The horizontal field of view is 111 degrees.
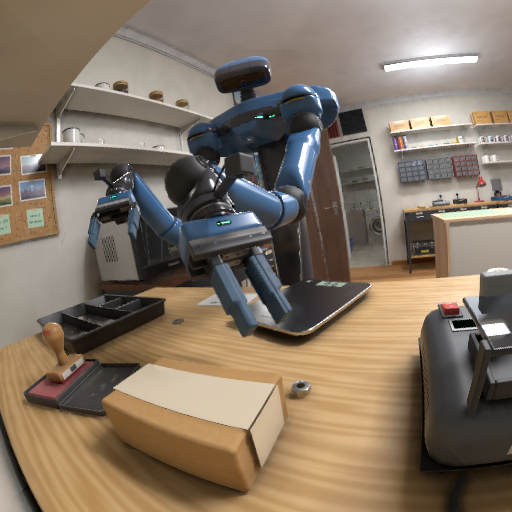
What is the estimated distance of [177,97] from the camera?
1.762m

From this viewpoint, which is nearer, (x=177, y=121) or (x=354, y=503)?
(x=354, y=503)

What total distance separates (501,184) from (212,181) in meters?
4.251

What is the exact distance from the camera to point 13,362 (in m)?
0.327

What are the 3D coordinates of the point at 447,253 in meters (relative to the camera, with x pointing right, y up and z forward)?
(1.254, 0.016, 1.413)

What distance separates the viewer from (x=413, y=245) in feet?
10.403

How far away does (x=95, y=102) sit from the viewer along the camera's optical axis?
3.462 ft

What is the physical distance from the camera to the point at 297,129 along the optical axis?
0.770m

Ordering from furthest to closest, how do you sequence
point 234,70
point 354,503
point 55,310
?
1. point 55,310
2. point 234,70
3. point 354,503

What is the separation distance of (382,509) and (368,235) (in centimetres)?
633.7

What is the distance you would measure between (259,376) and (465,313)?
0.625 feet

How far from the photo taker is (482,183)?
2483 mm

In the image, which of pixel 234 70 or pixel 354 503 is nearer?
pixel 354 503

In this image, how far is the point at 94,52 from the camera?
0.882 feet

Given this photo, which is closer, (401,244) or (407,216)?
(407,216)

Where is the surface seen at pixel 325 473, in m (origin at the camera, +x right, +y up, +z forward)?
(0.046, -0.145, 0.130)

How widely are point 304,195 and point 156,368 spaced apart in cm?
50.7

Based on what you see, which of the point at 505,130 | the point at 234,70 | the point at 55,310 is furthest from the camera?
the point at 505,130

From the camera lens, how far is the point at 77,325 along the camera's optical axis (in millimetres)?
493

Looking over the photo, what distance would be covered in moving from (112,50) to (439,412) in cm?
211.5

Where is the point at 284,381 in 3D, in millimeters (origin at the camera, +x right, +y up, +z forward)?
(30, -131, 252)

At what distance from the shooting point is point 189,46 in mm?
1671

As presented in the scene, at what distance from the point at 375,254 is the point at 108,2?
525.4 centimetres
